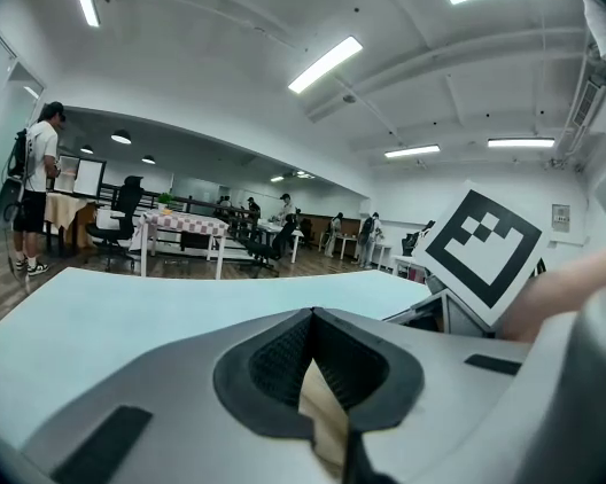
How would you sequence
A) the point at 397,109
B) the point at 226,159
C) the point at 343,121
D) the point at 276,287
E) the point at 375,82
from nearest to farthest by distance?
the point at 276,287
the point at 375,82
the point at 397,109
the point at 343,121
the point at 226,159

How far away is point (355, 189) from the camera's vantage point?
14.808ft

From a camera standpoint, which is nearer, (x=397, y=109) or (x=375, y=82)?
(x=375, y=82)

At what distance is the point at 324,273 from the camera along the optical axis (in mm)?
3387

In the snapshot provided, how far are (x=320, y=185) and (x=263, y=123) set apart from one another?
302.8 cm

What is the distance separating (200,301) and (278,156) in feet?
11.14

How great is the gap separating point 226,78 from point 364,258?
5.01m

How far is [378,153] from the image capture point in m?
4.13

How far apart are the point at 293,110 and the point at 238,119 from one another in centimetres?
123.6

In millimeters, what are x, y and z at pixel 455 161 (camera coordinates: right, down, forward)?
(3517, -1797, 2936)

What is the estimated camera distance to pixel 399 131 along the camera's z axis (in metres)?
3.00

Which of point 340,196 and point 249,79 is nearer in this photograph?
point 249,79

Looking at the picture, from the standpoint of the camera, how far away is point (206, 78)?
2004 mm

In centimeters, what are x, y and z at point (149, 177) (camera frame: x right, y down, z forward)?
(-544.0, -216.5, 470.2)

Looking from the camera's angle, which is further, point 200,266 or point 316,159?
point 316,159

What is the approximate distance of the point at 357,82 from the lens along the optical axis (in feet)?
6.92

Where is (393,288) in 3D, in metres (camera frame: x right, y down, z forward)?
(0.355, 0.190, 0.637)

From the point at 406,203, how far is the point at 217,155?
571.8cm

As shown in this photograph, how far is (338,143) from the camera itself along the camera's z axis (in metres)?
3.90

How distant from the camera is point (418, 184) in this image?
388.9 cm

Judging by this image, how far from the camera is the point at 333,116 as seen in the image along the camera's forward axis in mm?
3159

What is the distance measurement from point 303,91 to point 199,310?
3794mm

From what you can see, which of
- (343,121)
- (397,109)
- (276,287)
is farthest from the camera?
(343,121)
